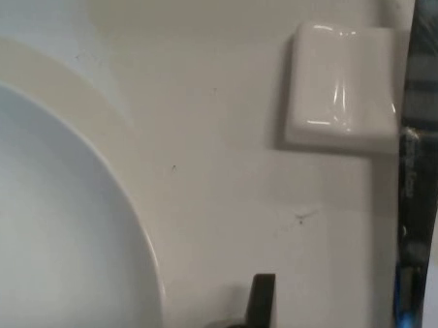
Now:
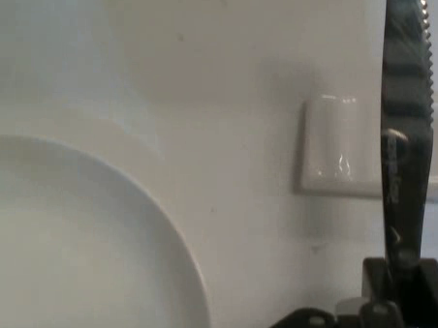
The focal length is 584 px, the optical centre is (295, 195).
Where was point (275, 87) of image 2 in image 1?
[255, 16]
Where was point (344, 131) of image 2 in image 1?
[340, 70]
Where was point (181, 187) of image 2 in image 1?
[135, 138]
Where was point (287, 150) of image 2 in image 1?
[268, 95]
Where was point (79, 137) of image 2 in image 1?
[6, 74]
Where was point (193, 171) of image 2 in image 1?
[150, 119]
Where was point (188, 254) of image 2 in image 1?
[140, 222]
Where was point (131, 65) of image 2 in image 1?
out of view
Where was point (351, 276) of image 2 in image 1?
[345, 252]
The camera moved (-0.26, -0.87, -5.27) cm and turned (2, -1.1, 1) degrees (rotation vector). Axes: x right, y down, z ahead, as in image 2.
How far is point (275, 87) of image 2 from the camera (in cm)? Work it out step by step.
In image 1: (255, 16)
Lens distortion: small
Corrected for the turn = (255, 16) rotated by (-2, 1.1, -1) degrees = (264, 39)
Parallax in y = 39 - 87 = -48 px
Pixels from centre = 39 - 195 = -156 px
Depth = (focal length × move down - pixels from centre × move ahead) / parallax = (584 × (-0.87) - (-156) × (-5.27)) / (-48) = (-508.08 - 822.12) / (-48) = -1330.2 / (-48) = 27.7 cm
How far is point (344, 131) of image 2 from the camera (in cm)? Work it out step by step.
In image 1: (340, 70)
Lens distortion: small
Corrected for the turn = (340, 70) rotated by (-2, 1.1, -1) degrees = (349, 90)
Parallax in y = 90 - 131 = -41 px
Pixels from centre = 90 - 195 = -105 px
Depth = (focal length × move down - pixels from centre × move ahead) / parallax = (584 × (-0.87) - (-105) × (-5.27)) / (-41) = (-508.08 - 553.35) / (-41) = -1061.43 / (-41) = 25.9 cm
